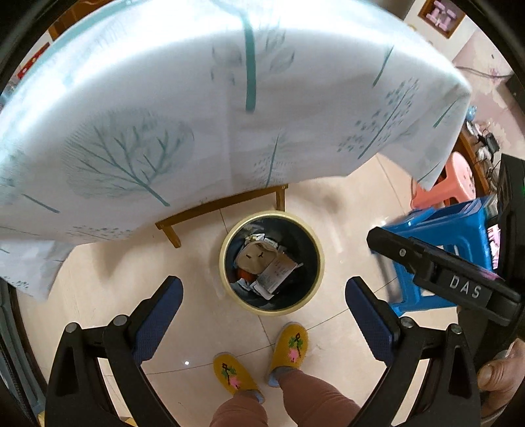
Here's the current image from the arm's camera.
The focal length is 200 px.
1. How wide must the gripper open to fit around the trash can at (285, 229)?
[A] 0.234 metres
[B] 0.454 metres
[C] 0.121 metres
A
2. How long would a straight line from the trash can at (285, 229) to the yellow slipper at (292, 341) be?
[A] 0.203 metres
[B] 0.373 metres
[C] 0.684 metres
B
